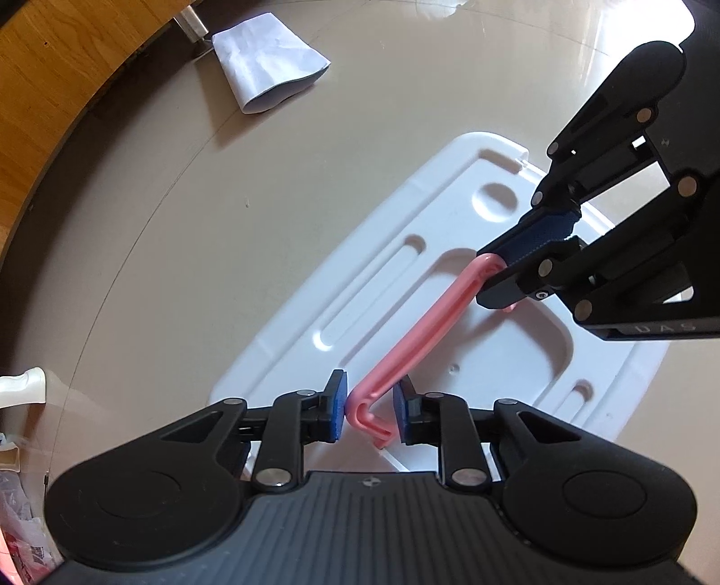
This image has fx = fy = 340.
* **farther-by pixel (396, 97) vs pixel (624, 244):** 17.6 centimetres.
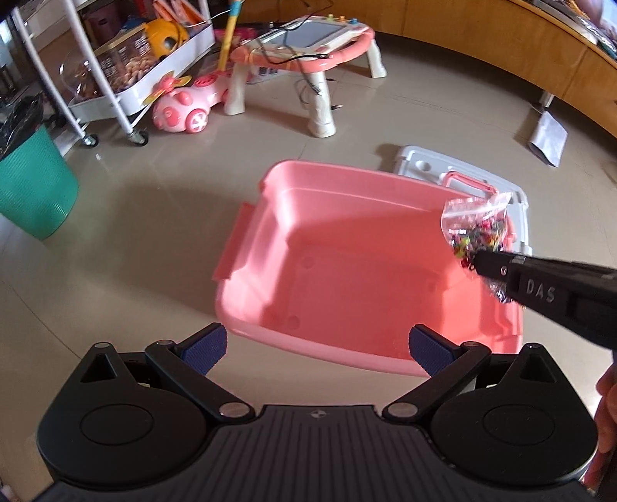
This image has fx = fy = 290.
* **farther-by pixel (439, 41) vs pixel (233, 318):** 35.0 centimetres.
